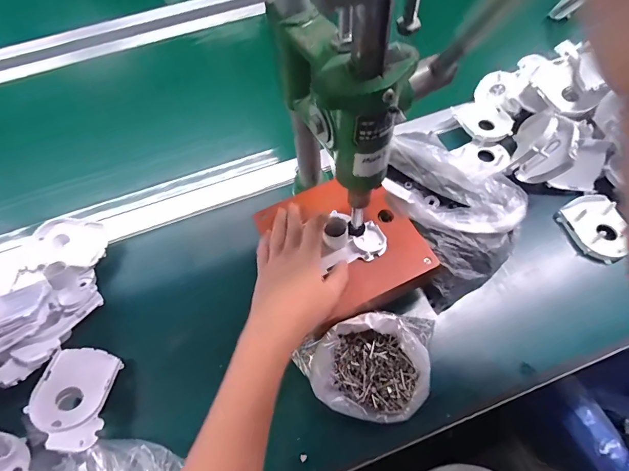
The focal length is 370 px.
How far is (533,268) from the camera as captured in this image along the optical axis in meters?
0.438

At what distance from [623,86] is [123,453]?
0.484m

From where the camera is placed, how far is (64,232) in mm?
462

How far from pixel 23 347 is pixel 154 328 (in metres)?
0.125

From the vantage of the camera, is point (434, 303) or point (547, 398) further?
point (547, 398)

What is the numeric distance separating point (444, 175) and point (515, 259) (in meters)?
0.135

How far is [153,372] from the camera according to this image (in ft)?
1.303

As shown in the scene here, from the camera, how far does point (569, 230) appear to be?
1.492 ft

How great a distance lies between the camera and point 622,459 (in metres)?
0.457

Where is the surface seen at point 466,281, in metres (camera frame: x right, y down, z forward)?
(0.171, 0.052, 0.411)

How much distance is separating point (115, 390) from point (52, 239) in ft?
0.701

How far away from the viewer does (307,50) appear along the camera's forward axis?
0.258m

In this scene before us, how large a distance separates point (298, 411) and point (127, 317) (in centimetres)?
22.4

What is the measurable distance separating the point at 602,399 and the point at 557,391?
29.9 centimetres

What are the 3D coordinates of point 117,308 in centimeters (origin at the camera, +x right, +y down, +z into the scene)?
(-23.1, 8.6, 42.9)

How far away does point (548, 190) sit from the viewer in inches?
18.93

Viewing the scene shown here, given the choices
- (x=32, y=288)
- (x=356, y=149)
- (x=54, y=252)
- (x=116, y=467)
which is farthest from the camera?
(x=54, y=252)

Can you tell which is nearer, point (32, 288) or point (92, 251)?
point (32, 288)

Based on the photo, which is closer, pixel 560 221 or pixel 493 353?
pixel 493 353

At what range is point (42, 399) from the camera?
360 millimetres

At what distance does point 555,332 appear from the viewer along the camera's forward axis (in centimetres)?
38.8

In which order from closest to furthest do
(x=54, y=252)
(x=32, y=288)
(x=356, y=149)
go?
1. (x=356, y=149)
2. (x=32, y=288)
3. (x=54, y=252)

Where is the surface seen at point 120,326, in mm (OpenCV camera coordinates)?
(-223, 105, 419)
